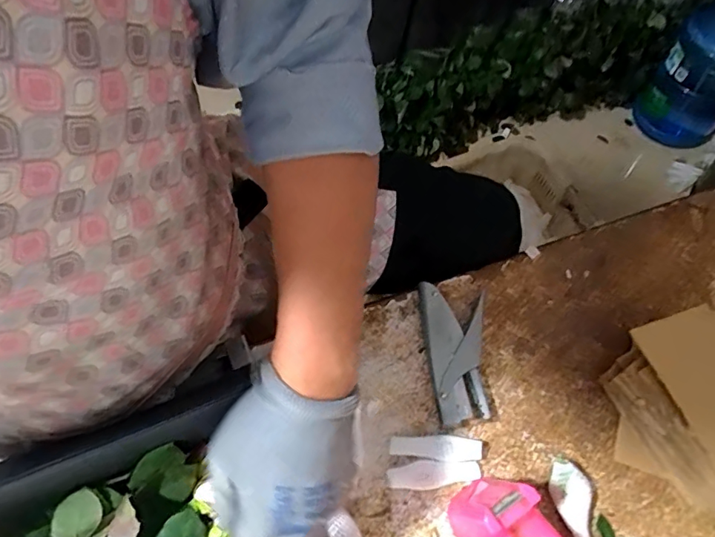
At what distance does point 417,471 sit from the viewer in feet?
1.60

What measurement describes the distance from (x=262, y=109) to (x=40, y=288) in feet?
0.56

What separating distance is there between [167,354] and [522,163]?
43.75 inches

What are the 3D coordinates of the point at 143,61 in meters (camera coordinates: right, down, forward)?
(-0.094, -0.091, 0.227)

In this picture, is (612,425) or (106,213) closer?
(106,213)

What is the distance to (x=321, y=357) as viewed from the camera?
0.32m

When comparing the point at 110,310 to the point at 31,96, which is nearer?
the point at 31,96

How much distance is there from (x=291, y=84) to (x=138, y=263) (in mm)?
138

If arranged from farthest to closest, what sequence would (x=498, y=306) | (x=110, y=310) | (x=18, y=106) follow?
(x=498, y=306) → (x=110, y=310) → (x=18, y=106)

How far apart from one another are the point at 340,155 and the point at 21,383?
22.3 centimetres

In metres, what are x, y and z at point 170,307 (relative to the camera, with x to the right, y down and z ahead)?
(-0.128, 0.027, 0.354)

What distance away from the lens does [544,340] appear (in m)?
0.56

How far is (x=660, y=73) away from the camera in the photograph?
5.176 ft

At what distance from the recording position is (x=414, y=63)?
1314mm

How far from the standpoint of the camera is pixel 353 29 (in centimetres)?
31.3

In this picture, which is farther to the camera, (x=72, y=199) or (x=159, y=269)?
(x=159, y=269)

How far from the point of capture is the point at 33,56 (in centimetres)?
17.9

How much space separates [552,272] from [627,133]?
53.47 inches

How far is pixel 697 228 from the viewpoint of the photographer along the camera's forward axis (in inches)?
24.97

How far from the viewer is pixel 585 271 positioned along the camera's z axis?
59.4 centimetres

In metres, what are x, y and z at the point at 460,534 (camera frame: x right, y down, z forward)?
(0.094, 0.244, 0.474)

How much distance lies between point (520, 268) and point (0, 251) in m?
0.52

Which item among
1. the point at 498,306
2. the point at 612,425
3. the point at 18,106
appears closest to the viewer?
the point at 18,106
